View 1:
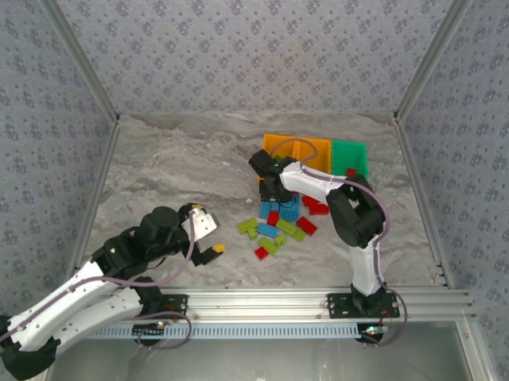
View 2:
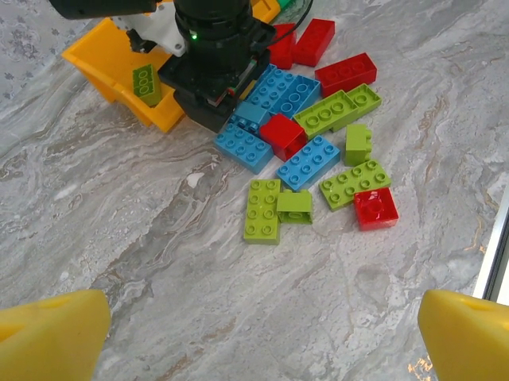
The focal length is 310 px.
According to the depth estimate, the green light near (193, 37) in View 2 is 24 centimeters from the camera.
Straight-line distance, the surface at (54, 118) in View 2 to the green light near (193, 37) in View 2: 36 centimeters.
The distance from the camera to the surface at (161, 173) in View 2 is 38 centimeters.
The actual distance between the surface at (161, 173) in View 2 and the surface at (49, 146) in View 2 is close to 21 centimeters.
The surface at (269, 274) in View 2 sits 30 centimeters from the camera.
